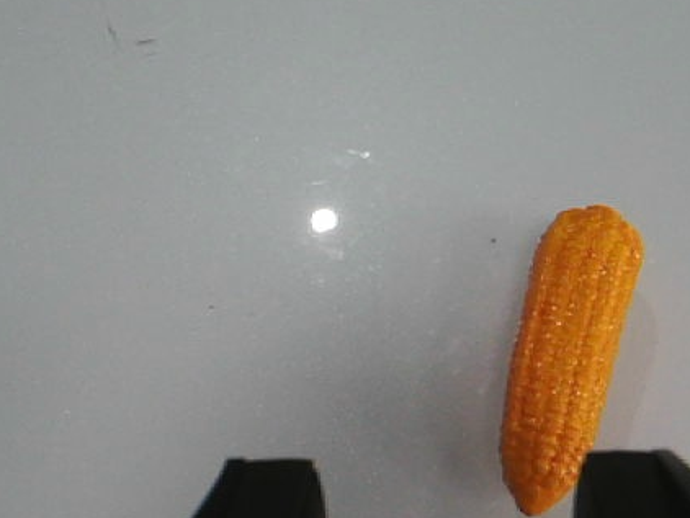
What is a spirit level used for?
Checking whether a surface is level
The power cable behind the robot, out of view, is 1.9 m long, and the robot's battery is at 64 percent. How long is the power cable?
The power cable is 1.9 m long.
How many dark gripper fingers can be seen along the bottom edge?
Two fingers
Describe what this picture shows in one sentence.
An orange ear of corn lies on a plain grey surface, with two dark gripper fingertips at the bottom edge.
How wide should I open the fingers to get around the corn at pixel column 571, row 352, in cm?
4.2
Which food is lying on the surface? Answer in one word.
Corn
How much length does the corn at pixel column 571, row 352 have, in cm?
13.7
